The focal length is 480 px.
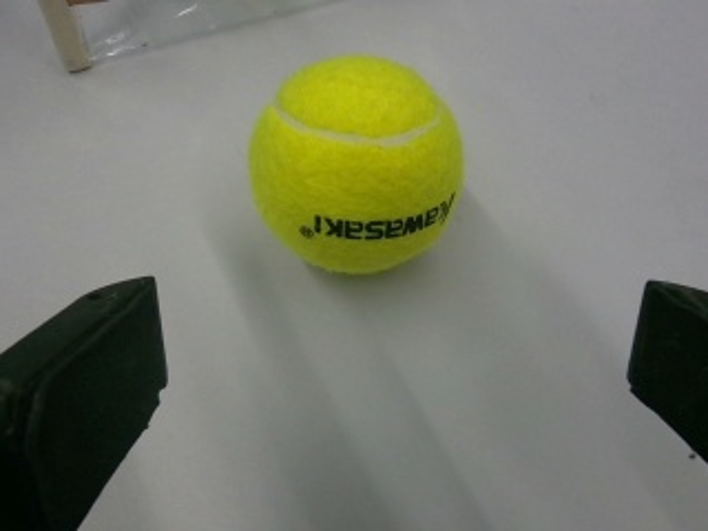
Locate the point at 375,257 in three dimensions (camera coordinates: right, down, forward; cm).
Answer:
(0.6, -0.2, 13.8)

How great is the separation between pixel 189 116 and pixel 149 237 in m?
0.060

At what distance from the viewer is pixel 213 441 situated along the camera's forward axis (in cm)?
14.4

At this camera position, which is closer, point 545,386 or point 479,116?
point 545,386

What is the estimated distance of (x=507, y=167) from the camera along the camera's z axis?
197 mm

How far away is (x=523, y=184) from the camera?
19.3 centimetres

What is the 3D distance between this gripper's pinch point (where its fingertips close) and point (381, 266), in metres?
0.033

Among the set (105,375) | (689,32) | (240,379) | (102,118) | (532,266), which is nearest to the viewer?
(105,375)

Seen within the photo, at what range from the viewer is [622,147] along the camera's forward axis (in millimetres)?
204

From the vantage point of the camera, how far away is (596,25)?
0.240 m

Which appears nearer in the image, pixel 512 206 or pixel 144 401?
pixel 144 401

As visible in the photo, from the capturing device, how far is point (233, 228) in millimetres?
179

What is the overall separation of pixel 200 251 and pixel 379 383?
8.0 centimetres

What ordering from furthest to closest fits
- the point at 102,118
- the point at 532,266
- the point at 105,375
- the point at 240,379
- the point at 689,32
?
the point at 689,32 > the point at 102,118 > the point at 532,266 > the point at 240,379 > the point at 105,375

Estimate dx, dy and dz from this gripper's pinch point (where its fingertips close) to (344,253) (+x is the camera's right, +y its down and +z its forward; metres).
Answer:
(-0.012, -0.012, 0.024)

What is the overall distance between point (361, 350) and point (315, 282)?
0.030m

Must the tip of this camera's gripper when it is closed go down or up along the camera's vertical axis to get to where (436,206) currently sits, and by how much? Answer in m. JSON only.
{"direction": "up", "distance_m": 0.025}

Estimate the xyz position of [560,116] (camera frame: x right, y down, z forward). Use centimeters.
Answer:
(9.1, -6.6, 21.1)

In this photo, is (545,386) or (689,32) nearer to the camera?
(545,386)

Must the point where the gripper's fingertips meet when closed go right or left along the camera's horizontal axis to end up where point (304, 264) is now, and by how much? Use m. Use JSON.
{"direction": "left", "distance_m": 0.027}

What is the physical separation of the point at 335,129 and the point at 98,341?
78 millimetres

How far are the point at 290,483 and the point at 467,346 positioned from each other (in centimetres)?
7.1

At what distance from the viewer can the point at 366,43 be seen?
228 millimetres

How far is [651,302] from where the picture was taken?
0.083m

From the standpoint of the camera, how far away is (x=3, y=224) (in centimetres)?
17.6

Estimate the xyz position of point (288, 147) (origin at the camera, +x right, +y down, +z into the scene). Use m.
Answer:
(-0.017, -0.031, 0.127)

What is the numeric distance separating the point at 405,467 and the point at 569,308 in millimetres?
80
